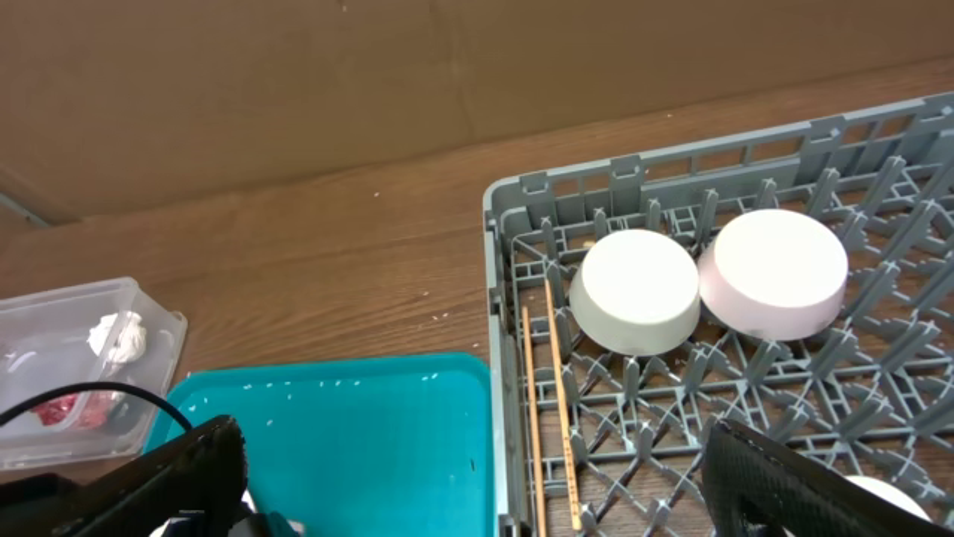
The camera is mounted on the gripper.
The teal tray at pixel (365, 430) and the white bowl at pixel (634, 290) sit about 30.6 cm from each other.
From the camera's viewpoint, the farther of the white bowl at pixel (634, 290) and the teal tray is the teal tray.
The white bowl at pixel (634, 290) is approximately 10.8 cm in width.
The camera is separated from the grey dish rack by 39.8 cm.
